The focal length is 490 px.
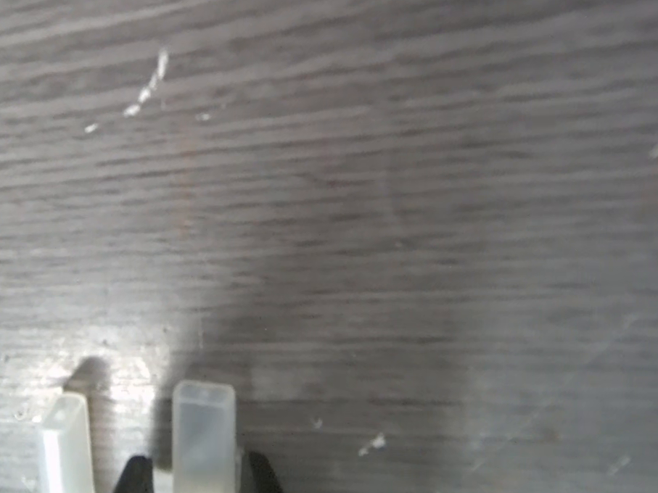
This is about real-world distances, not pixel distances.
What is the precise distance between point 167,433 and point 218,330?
0.026 m

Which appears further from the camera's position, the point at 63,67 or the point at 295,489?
the point at 295,489

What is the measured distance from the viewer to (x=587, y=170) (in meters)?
0.081

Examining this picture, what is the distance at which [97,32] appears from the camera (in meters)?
0.071

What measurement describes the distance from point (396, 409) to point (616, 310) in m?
0.037

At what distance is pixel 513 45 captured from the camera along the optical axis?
75 millimetres

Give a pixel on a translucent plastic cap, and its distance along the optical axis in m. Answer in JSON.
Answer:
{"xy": [202, 423], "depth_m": 0.094}

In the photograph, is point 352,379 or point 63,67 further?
point 352,379

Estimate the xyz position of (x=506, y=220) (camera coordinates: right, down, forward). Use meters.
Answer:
(0.026, -0.004, 0.084)

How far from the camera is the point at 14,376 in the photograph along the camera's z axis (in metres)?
0.094

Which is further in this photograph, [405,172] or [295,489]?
[295,489]

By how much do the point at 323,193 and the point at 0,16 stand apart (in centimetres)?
6.2

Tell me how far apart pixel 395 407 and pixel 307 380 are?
0.016m

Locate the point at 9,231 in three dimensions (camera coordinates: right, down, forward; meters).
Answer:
(-0.061, -0.002, 0.082)

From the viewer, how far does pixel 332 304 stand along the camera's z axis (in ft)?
0.290

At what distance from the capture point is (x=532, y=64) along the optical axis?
2.99 inches

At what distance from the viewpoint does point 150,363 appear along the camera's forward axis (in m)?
0.092

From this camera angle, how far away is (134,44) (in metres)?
0.072
